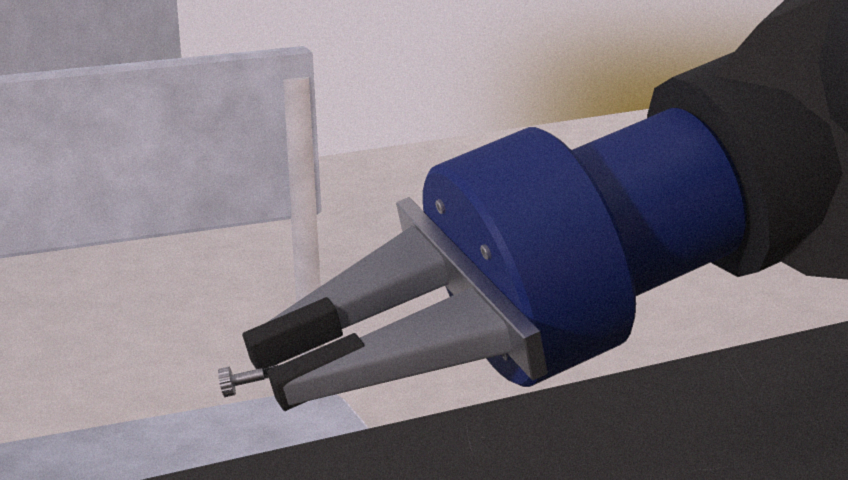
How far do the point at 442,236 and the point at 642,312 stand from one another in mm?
2785

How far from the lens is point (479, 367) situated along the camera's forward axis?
118.33 inches

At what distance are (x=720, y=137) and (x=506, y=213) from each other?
88 millimetres

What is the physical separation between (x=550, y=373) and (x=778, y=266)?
3124 mm

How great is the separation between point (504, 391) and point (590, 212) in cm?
241.5

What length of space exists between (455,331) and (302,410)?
1206 mm

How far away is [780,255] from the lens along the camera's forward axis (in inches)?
21.02

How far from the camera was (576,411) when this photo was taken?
0.876m

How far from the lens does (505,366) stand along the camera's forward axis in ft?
1.734

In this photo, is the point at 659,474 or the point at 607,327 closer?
the point at 607,327

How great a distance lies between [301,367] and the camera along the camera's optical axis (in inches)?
19.24

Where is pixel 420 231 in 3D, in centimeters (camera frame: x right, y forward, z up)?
(-0.1, 53.8, 0.3)

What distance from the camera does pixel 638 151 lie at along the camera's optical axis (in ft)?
1.700

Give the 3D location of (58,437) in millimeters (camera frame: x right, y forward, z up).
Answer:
(-389, 1630, -210)

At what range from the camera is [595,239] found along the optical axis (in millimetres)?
490

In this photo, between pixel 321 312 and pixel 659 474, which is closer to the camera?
pixel 321 312

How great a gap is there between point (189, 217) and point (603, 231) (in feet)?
3.815

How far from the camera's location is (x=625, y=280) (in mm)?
496

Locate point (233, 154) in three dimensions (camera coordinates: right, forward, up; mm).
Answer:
(-201, 1612, 90)

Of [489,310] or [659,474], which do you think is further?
[659,474]

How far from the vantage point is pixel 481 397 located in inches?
112.69
